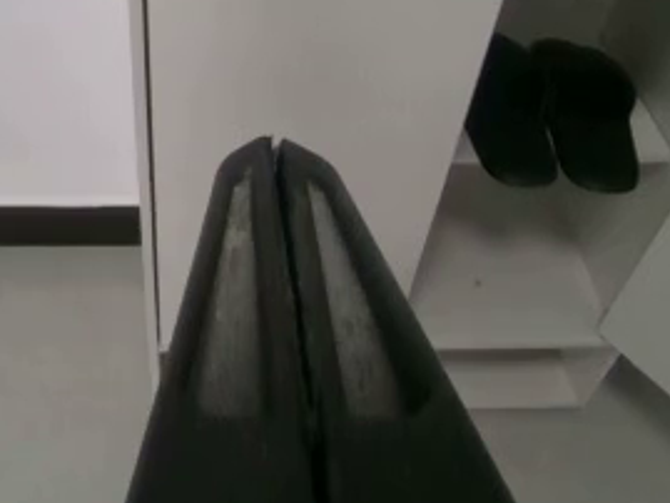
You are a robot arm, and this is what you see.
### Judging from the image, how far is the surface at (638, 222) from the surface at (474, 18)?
0.378 m.

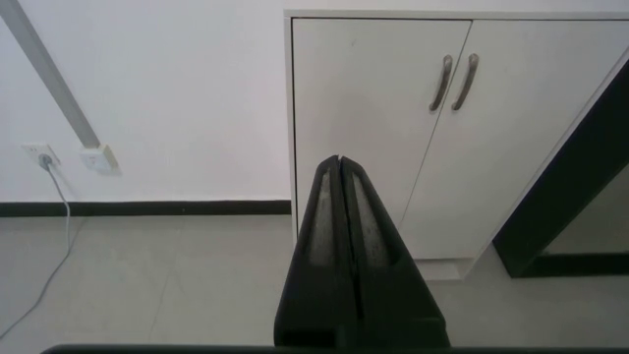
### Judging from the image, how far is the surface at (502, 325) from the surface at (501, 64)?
0.766 m.

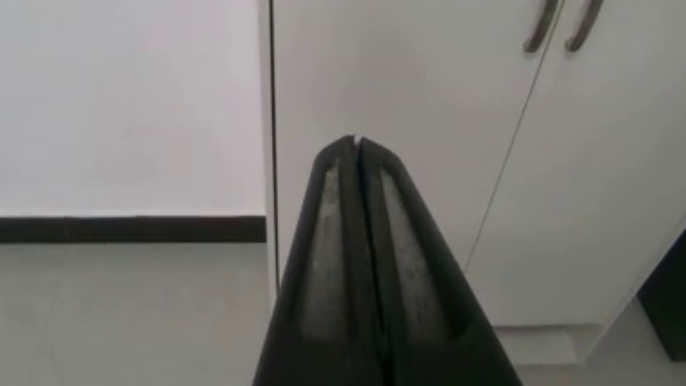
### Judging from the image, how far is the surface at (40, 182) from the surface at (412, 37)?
0.747 m.

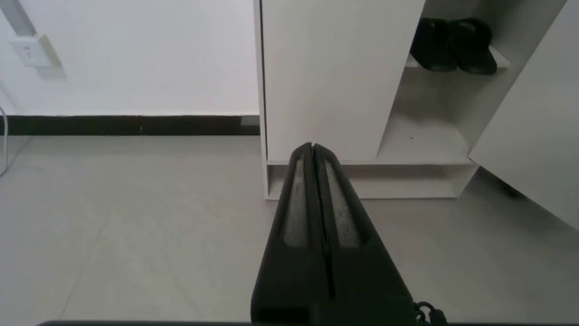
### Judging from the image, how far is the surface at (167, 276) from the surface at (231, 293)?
0.142 m.

